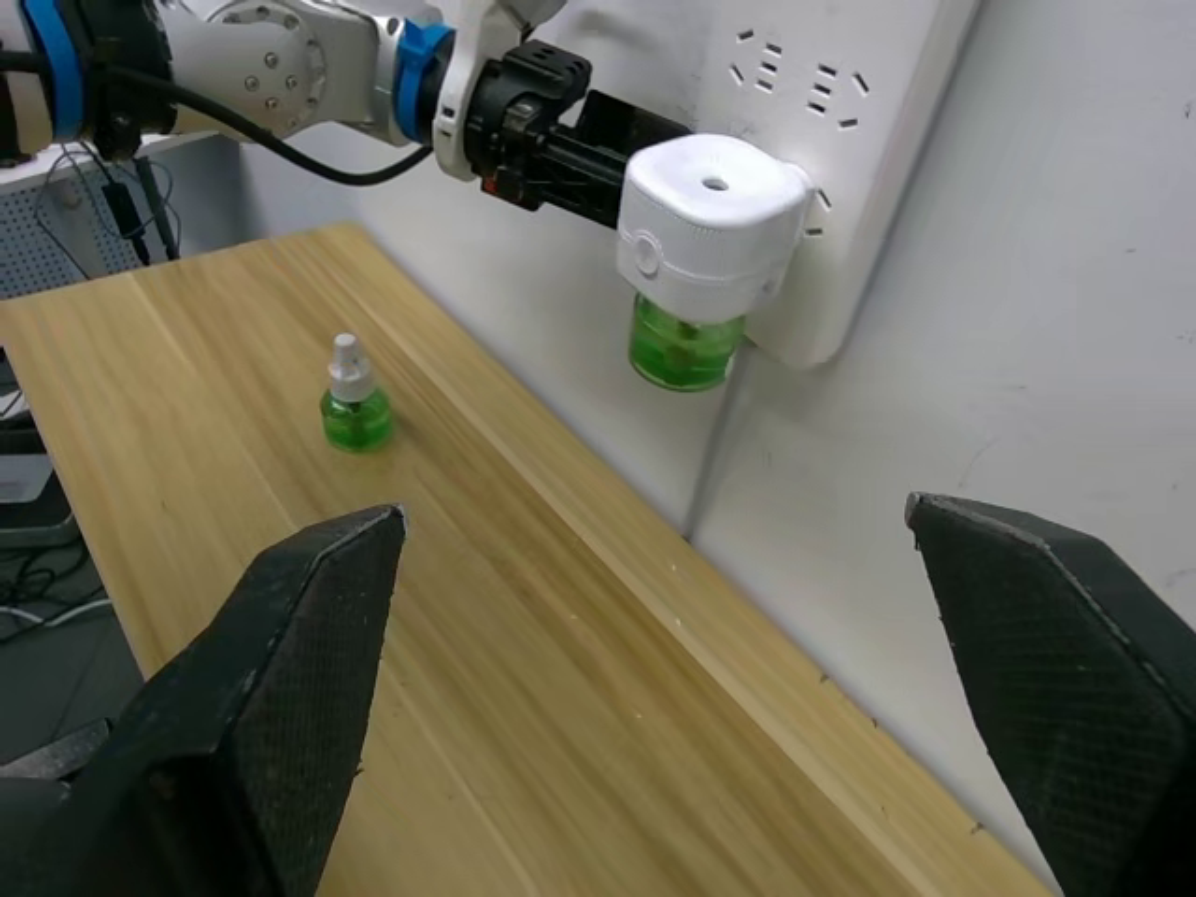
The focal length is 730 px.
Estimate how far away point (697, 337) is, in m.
0.256
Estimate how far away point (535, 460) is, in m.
0.514
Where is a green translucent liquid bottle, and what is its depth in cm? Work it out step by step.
Position in the image: (683, 355)
Edges: (631, 336), (732, 358)
Size in pixels = √((732 - 631)² + (358 - 336)²) = 103 px
Actual size ≈ 3.8 cm
Distance = focal length × actual size / size in pixels = 730 × 3.8 / 103 = 26.9 cm
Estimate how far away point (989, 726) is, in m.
0.083
